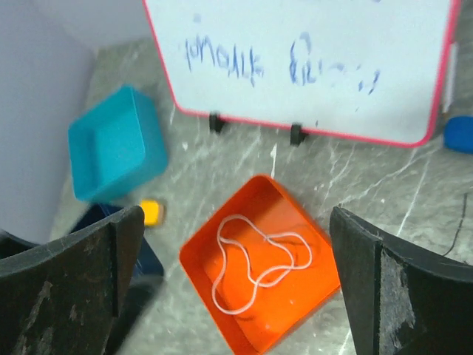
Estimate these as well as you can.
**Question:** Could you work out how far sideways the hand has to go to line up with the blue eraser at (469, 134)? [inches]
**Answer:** 10.8 in right

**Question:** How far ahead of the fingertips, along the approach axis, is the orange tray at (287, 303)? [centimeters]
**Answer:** roughly 6.9 cm

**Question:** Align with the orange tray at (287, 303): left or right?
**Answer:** right

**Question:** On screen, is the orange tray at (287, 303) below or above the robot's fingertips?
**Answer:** below

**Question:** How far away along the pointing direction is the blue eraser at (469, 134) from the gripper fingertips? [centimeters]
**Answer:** roughly 20.5 cm

